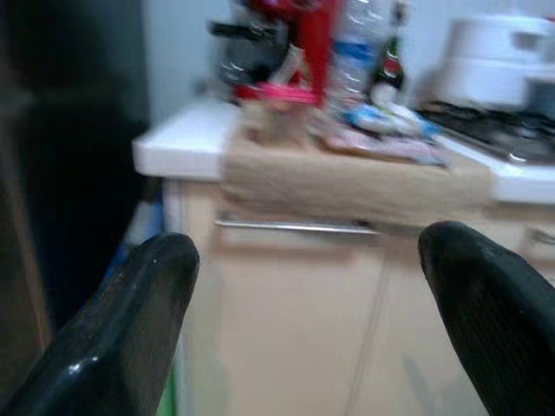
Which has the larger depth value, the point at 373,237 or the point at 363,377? The point at 363,377 is further away.
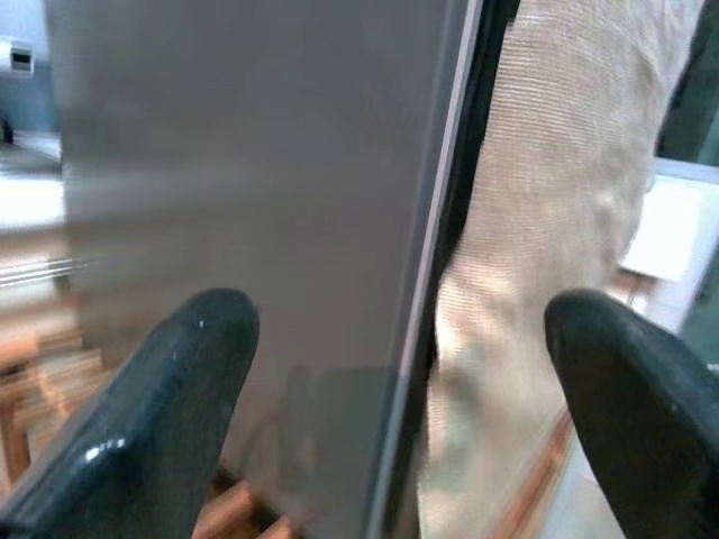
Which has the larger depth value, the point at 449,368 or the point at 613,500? The point at 449,368 is further away.
